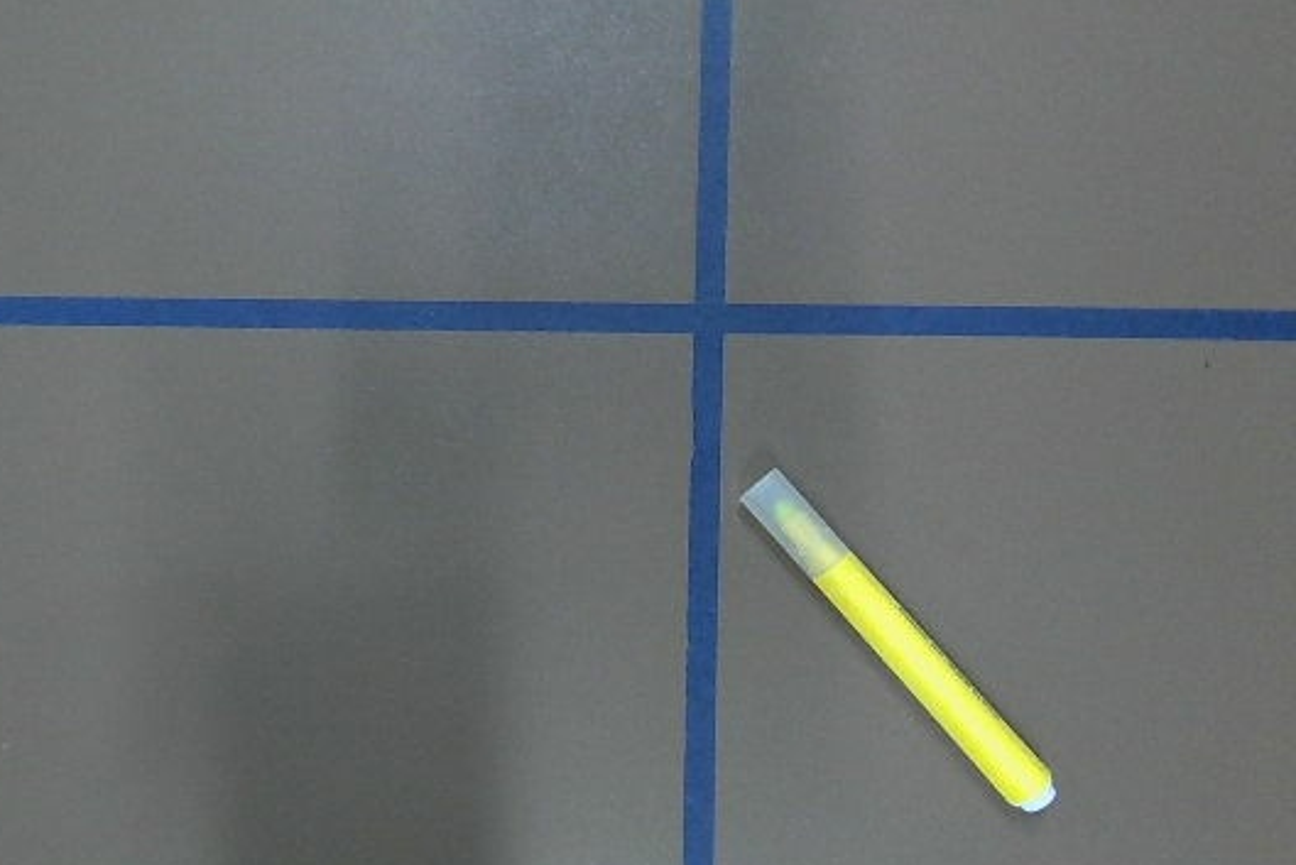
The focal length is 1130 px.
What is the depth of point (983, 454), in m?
0.37
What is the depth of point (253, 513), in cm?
38.1
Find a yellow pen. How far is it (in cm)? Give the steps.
Position in the image: (782, 510)
Edge pixels: (758, 481), (1045, 806)
Apparent size = sqrt((1045 - 758)**2 + (806 - 481)**2) = 434 px
Real size ~ 13.3 cm
Distance = focal length * real size / apparent size = 1130 * 13.3 / 434 = 34.6 cm
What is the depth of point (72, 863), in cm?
37.7
